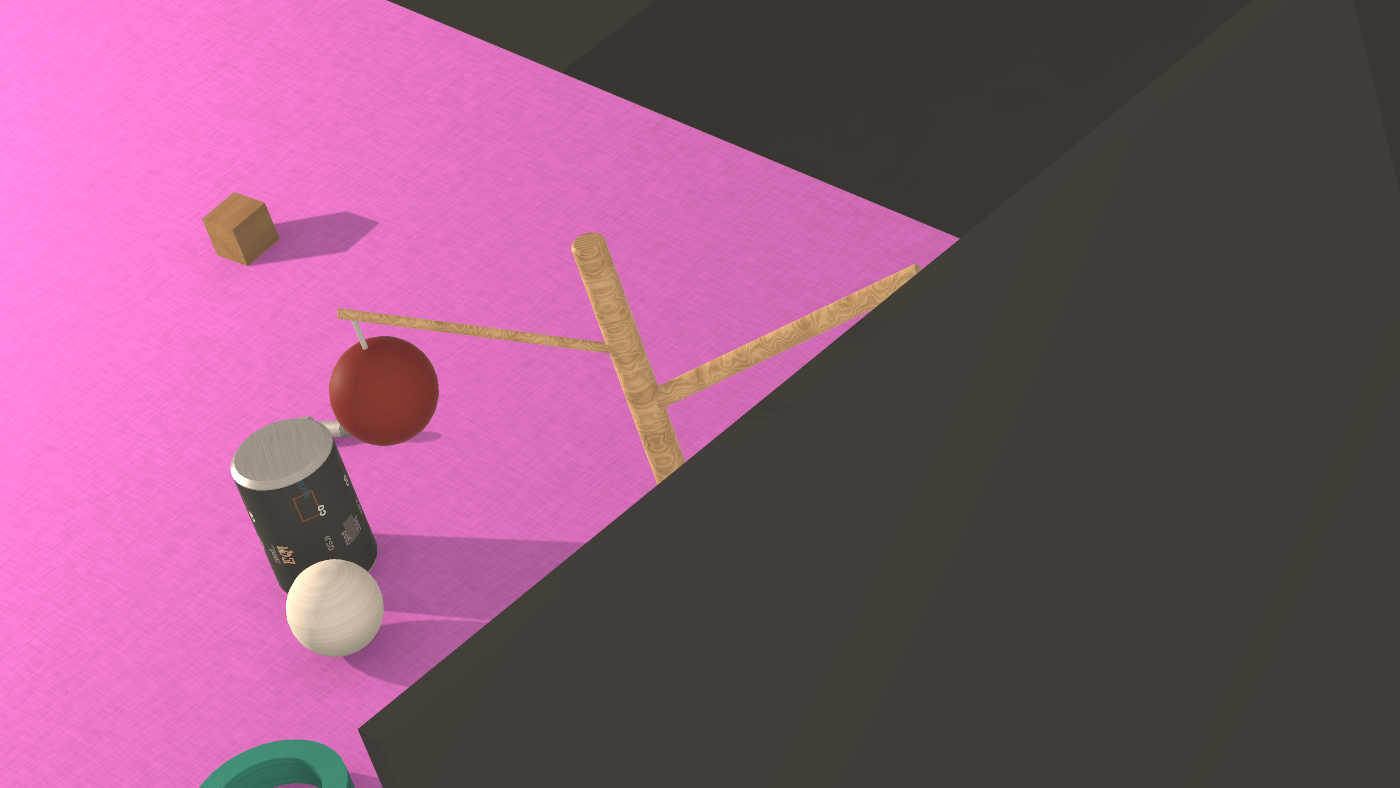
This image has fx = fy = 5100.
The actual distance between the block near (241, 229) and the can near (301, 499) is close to 0.44 metres.
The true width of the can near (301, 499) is 0.07 metres.
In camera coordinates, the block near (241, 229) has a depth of 3.89 metres.
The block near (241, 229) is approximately 0.05 metres in width.
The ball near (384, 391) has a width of 0.07 metres.
